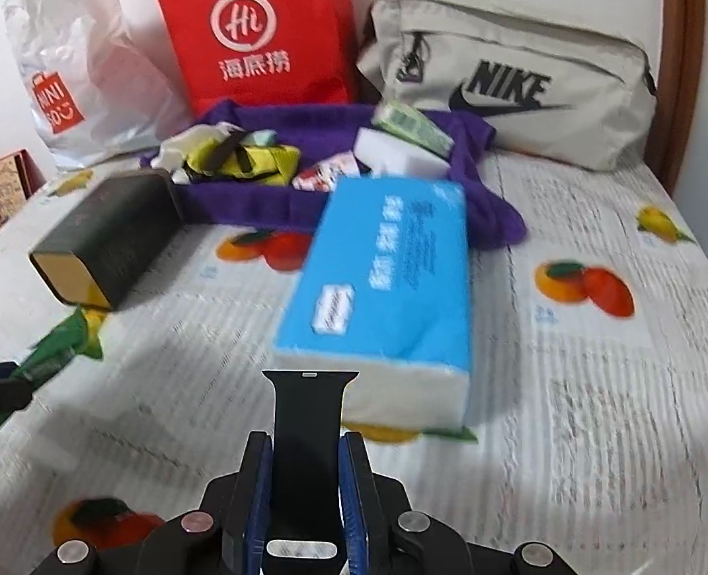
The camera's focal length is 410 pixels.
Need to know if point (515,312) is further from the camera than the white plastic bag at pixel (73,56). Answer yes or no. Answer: No.
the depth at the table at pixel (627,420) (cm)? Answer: Roughly 18.9 cm.
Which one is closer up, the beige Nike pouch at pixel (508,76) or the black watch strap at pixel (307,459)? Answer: The black watch strap.
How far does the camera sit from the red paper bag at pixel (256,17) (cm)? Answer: Roughly 41.5 cm.
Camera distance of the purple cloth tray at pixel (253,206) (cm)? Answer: Roughly 32.5 cm.
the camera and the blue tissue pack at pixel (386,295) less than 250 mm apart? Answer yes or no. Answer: Yes.
